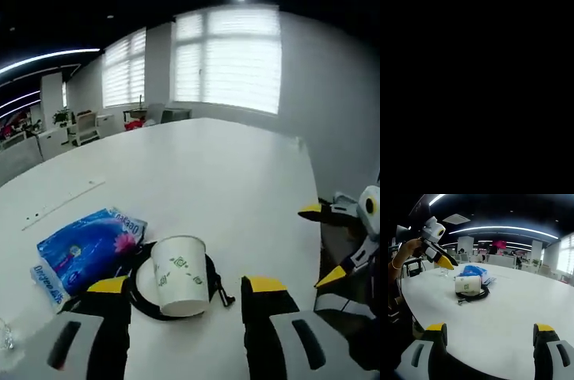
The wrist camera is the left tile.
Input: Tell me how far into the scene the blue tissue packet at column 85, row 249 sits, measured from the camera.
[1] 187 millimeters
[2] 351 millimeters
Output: 1
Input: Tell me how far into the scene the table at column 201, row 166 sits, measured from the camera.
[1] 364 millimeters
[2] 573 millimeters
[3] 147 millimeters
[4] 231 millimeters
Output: 2
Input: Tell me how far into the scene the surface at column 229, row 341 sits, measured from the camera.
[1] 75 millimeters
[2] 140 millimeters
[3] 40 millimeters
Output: 2
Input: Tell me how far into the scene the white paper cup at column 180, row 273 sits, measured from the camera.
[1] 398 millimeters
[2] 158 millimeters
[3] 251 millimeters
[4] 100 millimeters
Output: 2
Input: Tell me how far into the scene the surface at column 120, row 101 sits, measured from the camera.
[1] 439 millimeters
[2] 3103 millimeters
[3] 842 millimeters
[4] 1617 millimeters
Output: 2
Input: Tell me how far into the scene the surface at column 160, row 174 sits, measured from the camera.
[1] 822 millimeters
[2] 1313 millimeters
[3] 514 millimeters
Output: 3
